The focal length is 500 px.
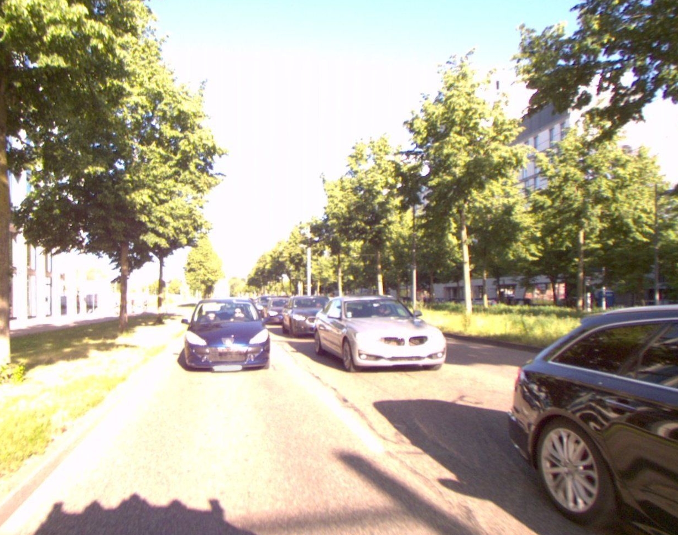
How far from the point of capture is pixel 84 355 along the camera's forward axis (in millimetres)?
12008

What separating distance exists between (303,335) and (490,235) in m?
26.8

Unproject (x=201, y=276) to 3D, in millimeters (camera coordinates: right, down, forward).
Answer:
(-16163, 966, 56567)

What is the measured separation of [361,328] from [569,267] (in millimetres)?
46067

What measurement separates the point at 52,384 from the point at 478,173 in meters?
14.4

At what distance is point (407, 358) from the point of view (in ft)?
31.2

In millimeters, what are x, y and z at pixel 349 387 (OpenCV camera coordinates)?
(115, 2163, 9149)

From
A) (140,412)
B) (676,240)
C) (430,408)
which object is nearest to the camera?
(140,412)

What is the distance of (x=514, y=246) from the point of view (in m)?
42.9

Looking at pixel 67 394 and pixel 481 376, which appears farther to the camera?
pixel 481 376

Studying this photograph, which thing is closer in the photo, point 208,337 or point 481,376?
point 208,337

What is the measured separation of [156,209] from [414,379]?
1152 cm

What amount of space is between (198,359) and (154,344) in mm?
6404

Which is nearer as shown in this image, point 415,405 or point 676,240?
point 415,405

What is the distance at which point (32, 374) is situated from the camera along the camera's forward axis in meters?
9.06

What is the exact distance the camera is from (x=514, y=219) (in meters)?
42.4

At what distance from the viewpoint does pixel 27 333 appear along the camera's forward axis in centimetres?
2009

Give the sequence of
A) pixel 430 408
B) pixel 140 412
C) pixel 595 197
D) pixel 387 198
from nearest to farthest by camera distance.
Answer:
pixel 140 412
pixel 430 408
pixel 387 198
pixel 595 197

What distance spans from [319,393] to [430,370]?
2.28 meters

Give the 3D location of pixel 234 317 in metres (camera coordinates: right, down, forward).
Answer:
(-2.56, 1.19, 11.81)

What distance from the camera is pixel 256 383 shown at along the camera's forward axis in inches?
365

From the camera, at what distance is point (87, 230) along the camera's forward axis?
17.2 metres

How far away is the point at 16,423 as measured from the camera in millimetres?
5339
